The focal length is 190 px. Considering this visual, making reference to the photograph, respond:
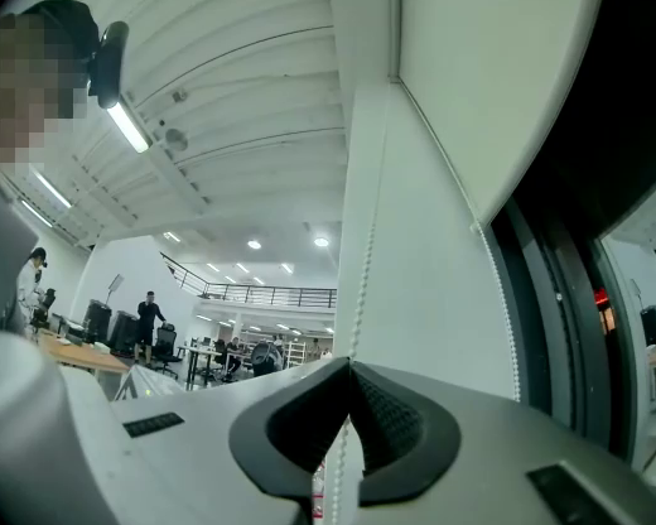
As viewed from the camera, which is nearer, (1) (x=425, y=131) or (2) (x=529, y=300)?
(2) (x=529, y=300)

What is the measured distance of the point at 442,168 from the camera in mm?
326

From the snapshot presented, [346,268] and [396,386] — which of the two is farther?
[346,268]

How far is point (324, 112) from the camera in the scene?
3.619 ft

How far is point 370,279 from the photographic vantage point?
253 mm

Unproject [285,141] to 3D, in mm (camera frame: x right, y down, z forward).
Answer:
(-340, -917, 1329)

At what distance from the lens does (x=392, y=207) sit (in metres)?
0.302

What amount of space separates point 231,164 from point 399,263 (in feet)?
6.019

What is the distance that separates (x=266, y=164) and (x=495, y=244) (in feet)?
5.673

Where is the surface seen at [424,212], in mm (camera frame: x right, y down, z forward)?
(158, -84, 285)

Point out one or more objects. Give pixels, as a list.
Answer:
- bead chain [363, 277]

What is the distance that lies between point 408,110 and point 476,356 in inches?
26.62

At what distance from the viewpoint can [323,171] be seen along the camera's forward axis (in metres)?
1.544

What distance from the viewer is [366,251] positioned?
0.877 feet

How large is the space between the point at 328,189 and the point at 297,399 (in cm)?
180.6

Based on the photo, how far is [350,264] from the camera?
270 mm

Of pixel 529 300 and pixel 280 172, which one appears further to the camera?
pixel 280 172

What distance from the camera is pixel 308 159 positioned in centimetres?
145.8
